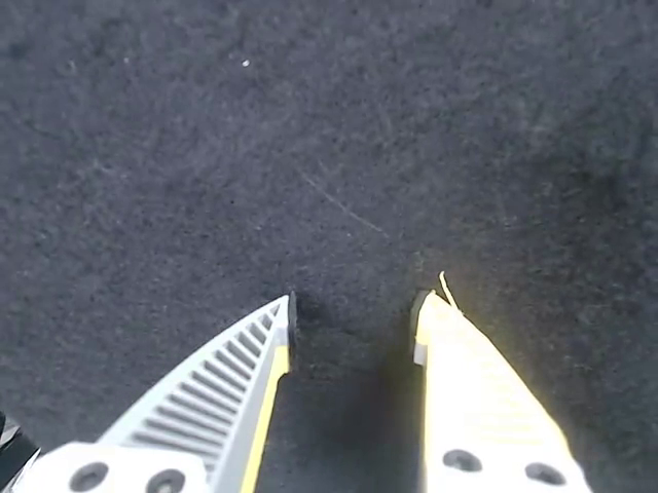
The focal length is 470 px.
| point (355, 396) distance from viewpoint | 16 cm |
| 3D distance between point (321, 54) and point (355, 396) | 11 cm |
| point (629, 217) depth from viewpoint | 13 cm |
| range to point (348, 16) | 12 cm |
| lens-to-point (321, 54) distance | 13 cm |
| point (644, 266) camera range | 13 cm |
